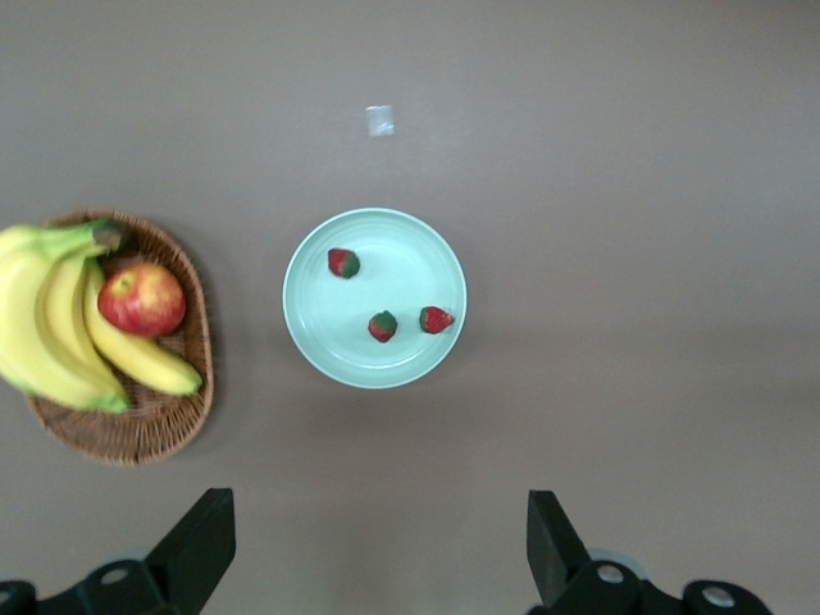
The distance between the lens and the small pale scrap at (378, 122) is 52.8 cm.
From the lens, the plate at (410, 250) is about 55.0 cm away.
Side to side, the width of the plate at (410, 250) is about 19.9 cm.
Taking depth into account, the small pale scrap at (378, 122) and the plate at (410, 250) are 14.0 cm apart.
